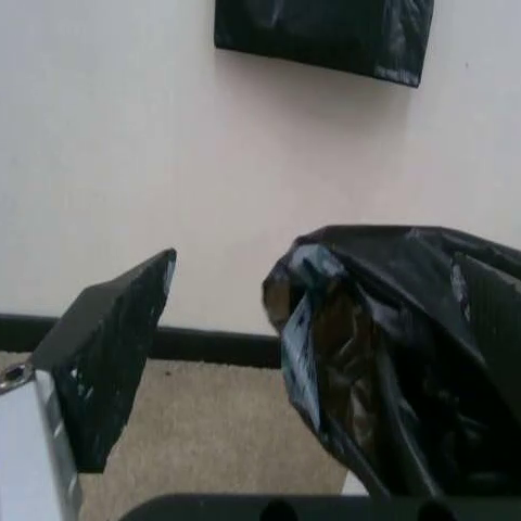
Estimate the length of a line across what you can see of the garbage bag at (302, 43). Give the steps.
True size ≈ 29.6 cm
Edge pixels: (215, 43), (427, 43)
Size in pixels = 427 − 215 = 212 px
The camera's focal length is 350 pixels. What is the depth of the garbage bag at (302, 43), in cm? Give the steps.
Depth = focal length × true size / size in pixels = 350 × 29.6 / 212 = 48.9 cm
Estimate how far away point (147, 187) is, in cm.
54.8
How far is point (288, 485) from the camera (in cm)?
49.9
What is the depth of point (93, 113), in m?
0.506
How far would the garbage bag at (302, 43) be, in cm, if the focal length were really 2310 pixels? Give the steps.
Depth = focal length × true size / size in pixels = 2310 × 29.6 / 212 = 322.5 cm
